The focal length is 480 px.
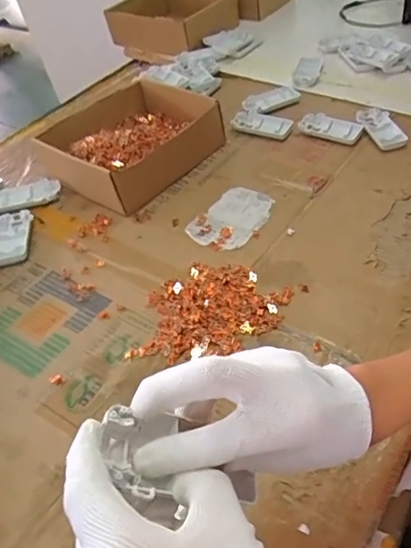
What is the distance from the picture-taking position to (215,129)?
2.321 feet

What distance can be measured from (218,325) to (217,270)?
3.15 inches

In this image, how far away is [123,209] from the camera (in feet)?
2.156

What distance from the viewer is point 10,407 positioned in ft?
1.617

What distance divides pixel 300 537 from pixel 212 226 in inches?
14.49

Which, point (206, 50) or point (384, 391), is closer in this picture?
point (384, 391)

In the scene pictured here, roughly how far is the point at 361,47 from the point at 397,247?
474 mm

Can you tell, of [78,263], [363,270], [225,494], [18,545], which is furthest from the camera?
[78,263]

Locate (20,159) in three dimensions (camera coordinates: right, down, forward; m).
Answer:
(-0.286, -0.184, 0.824)

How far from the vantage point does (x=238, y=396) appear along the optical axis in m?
0.256

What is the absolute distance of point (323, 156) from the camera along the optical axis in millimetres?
674

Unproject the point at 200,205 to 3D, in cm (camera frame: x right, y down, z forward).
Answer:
(-0.3, -9.0, 64.6)

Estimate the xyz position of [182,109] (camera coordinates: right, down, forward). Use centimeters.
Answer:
(-3.1, -25.4, 75.7)

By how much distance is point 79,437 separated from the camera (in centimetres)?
25.1

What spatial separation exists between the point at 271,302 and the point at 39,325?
24.9 centimetres

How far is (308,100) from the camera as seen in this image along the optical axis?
77.7 cm

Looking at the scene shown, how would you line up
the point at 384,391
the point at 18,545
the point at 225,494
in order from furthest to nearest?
the point at 18,545
the point at 384,391
the point at 225,494

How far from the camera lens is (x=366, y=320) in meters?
0.484

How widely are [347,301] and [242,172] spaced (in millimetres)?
265

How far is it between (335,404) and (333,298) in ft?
0.829

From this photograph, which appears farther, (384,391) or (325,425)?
(384,391)

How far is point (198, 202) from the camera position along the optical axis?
2.140 ft

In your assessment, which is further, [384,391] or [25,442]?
[25,442]
